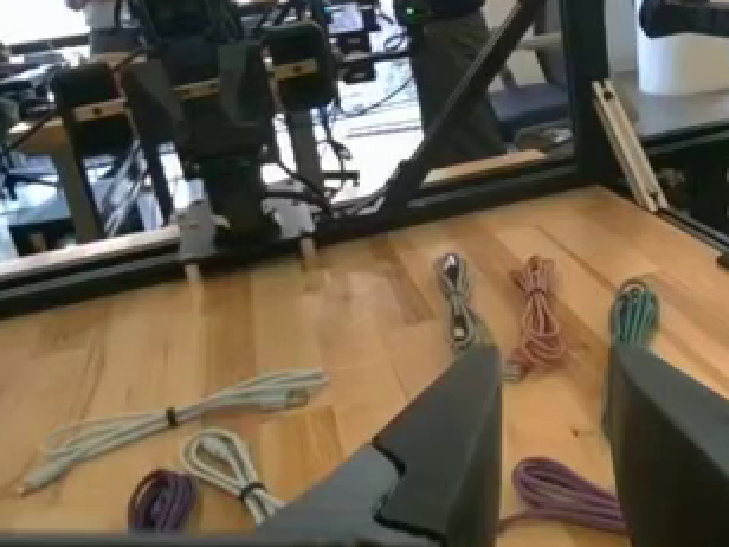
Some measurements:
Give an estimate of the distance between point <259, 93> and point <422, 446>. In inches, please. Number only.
21.9
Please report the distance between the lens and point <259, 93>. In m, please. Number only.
0.603
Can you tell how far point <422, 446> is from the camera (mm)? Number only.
75
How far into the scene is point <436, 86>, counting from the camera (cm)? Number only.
200.1
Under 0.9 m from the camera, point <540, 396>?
Yes
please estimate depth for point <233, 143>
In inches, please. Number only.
27.8
